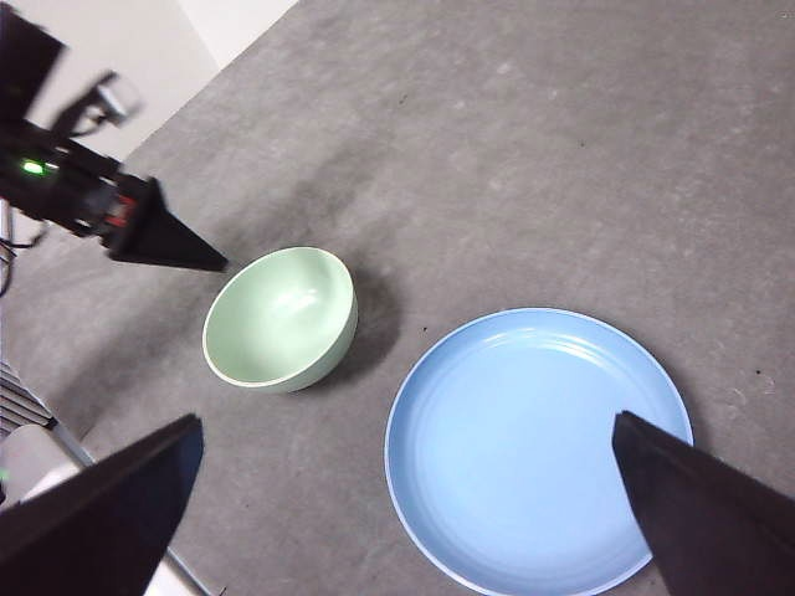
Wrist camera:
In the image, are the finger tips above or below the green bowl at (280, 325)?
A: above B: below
B

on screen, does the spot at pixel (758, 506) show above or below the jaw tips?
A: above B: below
B

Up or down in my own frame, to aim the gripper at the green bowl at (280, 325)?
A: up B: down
B

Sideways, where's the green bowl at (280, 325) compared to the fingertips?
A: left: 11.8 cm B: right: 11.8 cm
A

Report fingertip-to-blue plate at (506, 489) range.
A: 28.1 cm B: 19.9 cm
A

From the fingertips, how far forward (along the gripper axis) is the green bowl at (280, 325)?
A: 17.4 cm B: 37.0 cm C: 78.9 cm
B

